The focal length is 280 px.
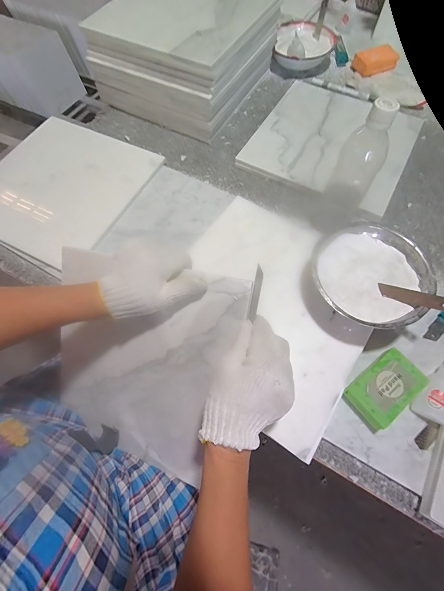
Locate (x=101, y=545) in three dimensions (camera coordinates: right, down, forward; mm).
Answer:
(-86, 180, 198)

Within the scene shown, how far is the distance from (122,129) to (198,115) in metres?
0.189

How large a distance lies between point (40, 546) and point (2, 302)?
22.4cm

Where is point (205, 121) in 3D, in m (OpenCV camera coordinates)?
(-0.034, -0.360, 0.570)

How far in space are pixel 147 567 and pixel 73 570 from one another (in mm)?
239

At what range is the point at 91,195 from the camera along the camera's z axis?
1.780 feet

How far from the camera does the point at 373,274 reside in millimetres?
406

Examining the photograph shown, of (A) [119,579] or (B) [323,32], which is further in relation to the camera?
(B) [323,32]

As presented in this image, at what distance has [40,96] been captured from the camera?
1.606 meters

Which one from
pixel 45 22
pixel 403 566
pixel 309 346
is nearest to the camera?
pixel 309 346

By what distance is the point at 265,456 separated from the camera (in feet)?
3.446

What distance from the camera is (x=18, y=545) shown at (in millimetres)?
165

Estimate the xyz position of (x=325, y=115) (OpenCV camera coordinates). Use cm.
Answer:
(22.6, -39.5, 60.5)

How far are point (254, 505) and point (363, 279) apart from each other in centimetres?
98.6

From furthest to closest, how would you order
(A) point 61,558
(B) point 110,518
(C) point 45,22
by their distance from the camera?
(C) point 45,22 > (B) point 110,518 > (A) point 61,558

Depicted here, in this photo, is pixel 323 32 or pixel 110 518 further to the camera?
pixel 323 32

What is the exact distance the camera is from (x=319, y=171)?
54.5 cm

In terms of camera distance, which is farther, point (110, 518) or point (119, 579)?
point (110, 518)

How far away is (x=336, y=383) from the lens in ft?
1.233

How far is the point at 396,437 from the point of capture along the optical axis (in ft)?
1.191

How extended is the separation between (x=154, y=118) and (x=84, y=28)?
18.6 cm

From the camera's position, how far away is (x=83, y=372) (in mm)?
450

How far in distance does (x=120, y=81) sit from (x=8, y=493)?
2.392 feet
